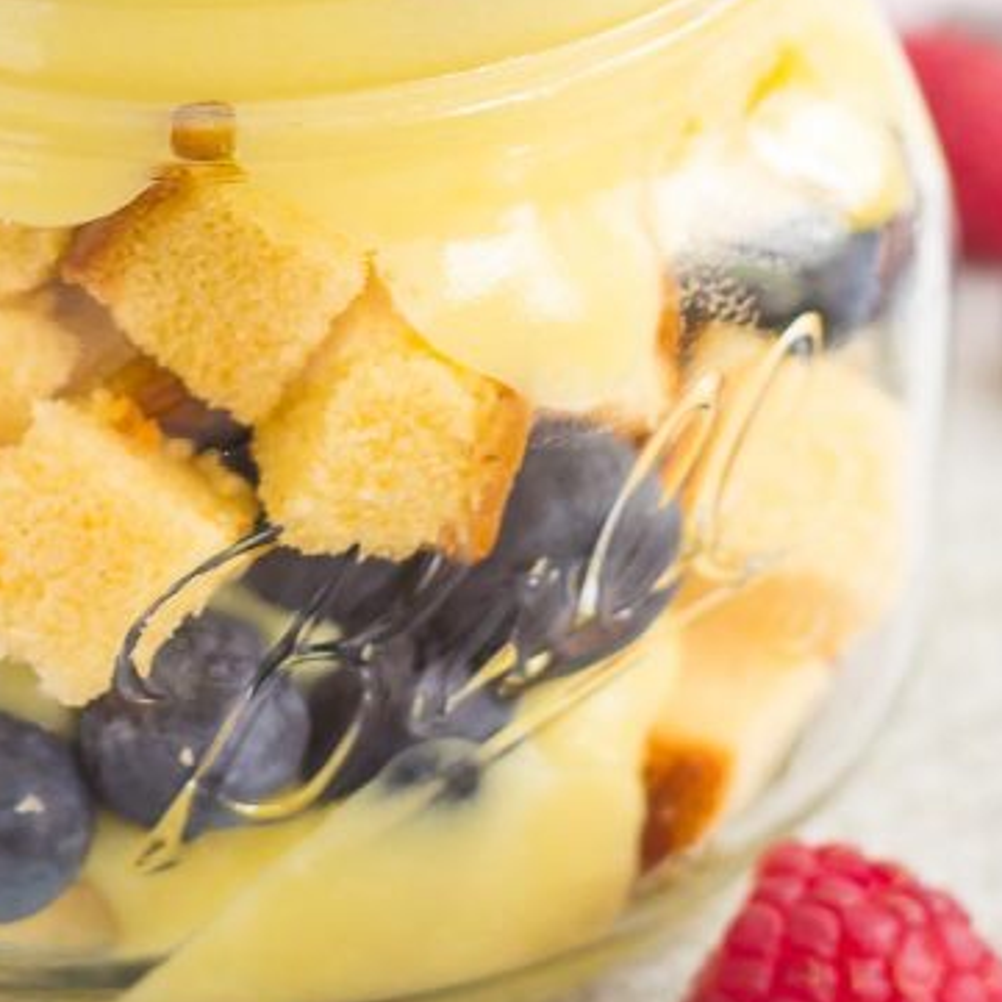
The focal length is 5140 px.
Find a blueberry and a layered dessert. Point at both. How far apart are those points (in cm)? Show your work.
Blueberry: at (567, 556), depth ≈ 35.4 cm
Layered dessert: at (231, 142), depth ≈ 34.6 cm
Difference in the image plane ≈ 3.7 cm
Depth difference = 35.4 - 34.6 = 0.8 cm
Total distance = sqrt(difference in the image plane^2 + depth difference^2) = sqrt(3.7^2 + 0.8^2) = 3.8 cm
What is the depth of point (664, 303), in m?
0.359
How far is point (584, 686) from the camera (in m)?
0.360
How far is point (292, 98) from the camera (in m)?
0.345
